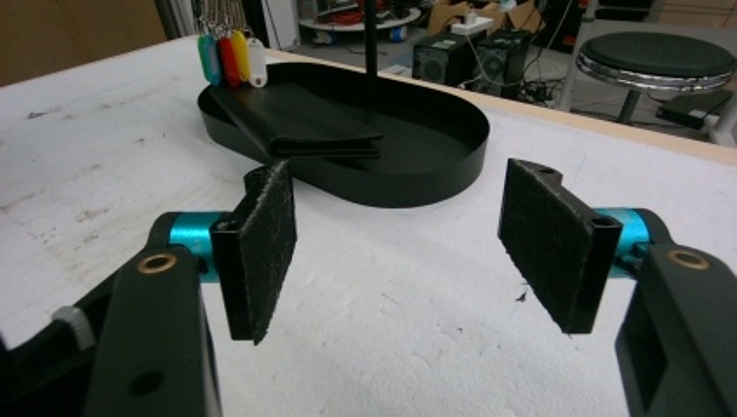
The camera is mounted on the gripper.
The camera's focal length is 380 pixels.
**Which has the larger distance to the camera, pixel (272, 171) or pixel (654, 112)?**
Probably pixel (654, 112).

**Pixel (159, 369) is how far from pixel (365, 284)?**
Best guess: 17cm.

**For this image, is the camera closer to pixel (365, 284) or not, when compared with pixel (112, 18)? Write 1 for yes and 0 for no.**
1

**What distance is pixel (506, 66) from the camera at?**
Estimated at 159cm.

